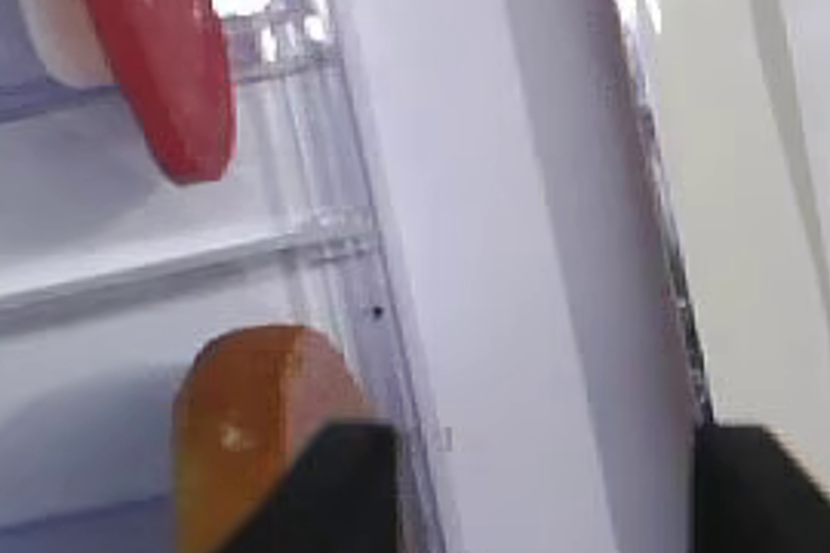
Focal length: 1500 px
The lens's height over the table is 31.1 cm.
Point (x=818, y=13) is 0.0 cm above the table.
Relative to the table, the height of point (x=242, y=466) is 9.0 cm.
